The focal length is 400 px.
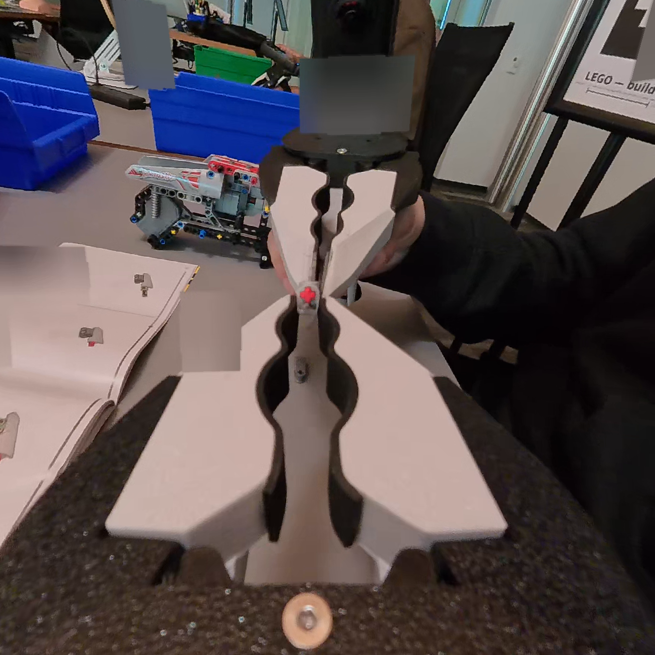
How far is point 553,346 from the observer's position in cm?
37.7

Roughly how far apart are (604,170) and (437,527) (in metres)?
0.83

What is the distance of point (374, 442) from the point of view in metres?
0.08

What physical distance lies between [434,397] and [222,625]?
0.06m

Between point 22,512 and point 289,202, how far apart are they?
7.48 inches

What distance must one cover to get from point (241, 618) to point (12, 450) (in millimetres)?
204

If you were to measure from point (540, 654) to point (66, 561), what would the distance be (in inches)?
2.53

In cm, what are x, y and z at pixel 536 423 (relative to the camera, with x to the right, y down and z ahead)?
(15.8, 7.3, 31.1)

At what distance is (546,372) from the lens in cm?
34.4

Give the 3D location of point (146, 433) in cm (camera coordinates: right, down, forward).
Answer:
(-3.7, 2.1, 7.9)

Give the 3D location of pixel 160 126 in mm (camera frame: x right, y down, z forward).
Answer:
(-277, -329, 666)

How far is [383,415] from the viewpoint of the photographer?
86 millimetres

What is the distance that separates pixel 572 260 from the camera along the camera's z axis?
1.224 feet

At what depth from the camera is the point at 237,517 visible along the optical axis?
6.5cm

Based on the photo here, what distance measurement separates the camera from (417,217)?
0.955 feet

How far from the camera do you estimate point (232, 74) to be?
1.54m

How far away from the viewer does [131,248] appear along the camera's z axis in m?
0.40
